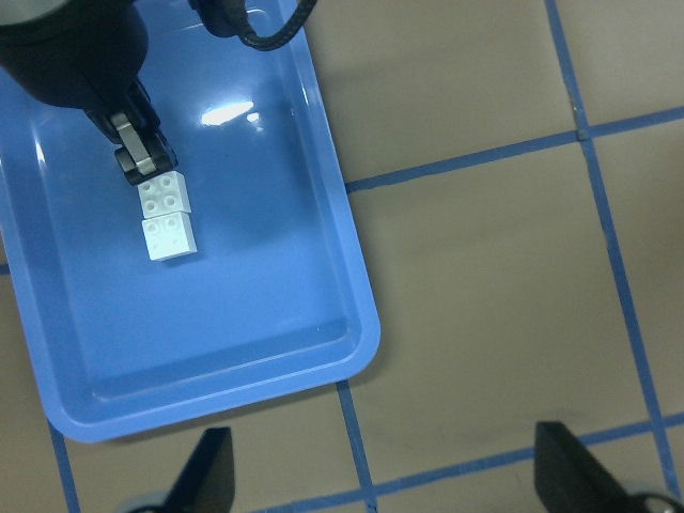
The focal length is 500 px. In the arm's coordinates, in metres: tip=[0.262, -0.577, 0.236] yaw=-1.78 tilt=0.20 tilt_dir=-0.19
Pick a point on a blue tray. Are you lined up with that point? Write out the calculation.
Blue tray: pixel (143, 344)
Where the gripper would land: (365, 361)
Gap right in the picture: about -0.181 m
Gap up in the picture: about 0.013 m
Picture right, in the arm's axes = (cos(yaw), sin(yaw)) = (cos(-1.78), sin(-1.78)) = (-0.208, -0.978)
Picture up, in the arm's axes = (-sin(yaw), cos(yaw)) = (0.978, -0.208)
Move = gap right * picture right + gap up * picture up = -0.181 * (-0.208, -0.978) + 0.013 * (0.978, -0.208) = (0.050, 0.174) m
Target = tip + move = (0.262, -0.577) + (0.050, 0.174) = (0.312, -0.403) m
Distance to move = sqrt(0.050^2 + 0.174^2) = 0.181 m
Lined up (within 0.02 m)? 0.181 >= 0.02, so no
